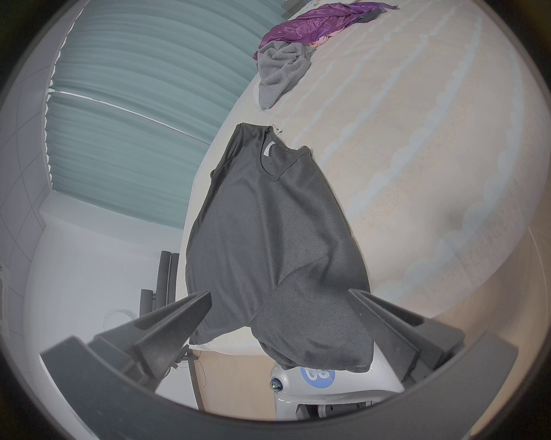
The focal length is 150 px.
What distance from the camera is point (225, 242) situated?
312 millimetres

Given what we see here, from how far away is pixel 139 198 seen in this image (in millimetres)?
1674

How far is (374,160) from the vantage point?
120 mm

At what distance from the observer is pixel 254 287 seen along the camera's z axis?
7.83 inches

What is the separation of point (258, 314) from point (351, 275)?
131mm

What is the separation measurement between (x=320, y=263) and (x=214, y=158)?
0.828m

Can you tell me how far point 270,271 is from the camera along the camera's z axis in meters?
0.181

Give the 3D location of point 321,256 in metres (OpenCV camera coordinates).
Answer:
(0.043, 0.034, 0.134)

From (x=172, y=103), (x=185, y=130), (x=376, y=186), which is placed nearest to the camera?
(x=376, y=186)

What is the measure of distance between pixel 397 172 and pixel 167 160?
2049 millimetres

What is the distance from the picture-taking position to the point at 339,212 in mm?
132

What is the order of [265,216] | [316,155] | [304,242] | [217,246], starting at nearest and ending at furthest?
1. [304,242]
2. [316,155]
3. [265,216]
4. [217,246]

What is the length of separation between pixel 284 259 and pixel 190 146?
181.6cm

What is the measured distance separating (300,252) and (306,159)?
0.118m

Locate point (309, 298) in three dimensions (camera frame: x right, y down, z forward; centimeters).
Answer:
(3.2, 7.4, 12.9)

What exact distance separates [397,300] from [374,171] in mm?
111

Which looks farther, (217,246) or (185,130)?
(185,130)

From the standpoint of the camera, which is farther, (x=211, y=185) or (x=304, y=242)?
(x=211, y=185)

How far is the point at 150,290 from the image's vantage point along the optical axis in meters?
1.618

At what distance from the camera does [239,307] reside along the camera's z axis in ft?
0.700

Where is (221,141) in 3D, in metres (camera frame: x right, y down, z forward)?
(-0.306, -0.450, 0.760)

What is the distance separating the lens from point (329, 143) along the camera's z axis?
0.548 ft

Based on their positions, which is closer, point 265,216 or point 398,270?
point 398,270
